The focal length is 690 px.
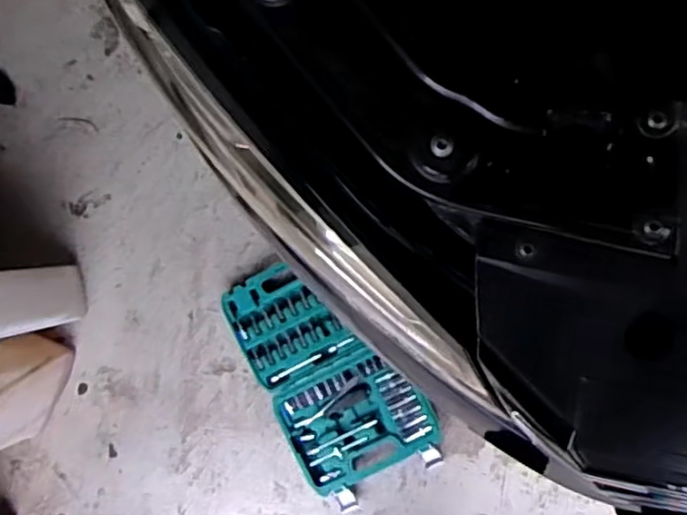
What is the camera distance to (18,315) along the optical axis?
3.702 feet

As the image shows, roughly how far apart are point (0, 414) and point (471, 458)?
0.764 m

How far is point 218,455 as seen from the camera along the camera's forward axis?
1.257 meters

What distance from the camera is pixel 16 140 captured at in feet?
4.312

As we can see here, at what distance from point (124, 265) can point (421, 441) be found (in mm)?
611

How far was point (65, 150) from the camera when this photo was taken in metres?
1.307

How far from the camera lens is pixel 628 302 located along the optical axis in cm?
40.4

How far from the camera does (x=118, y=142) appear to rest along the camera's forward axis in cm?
127.3

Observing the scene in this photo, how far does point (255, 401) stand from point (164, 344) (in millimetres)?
193

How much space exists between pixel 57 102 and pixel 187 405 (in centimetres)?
60.3

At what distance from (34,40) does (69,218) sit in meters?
0.325

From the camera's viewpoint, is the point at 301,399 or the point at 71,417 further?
the point at 71,417

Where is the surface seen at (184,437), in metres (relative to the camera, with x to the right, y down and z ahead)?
(-0.279, 0.323, 1.267)

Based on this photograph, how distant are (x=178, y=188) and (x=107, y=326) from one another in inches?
11.04

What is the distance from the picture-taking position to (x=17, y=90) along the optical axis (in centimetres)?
130.5

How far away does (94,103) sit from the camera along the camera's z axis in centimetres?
128.8

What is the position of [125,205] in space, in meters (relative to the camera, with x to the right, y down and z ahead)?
(-0.385, -0.092, 1.278)

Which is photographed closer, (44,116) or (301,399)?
(301,399)

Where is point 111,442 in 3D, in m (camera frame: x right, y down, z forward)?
(-0.415, 0.336, 1.296)

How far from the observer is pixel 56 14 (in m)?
1.266
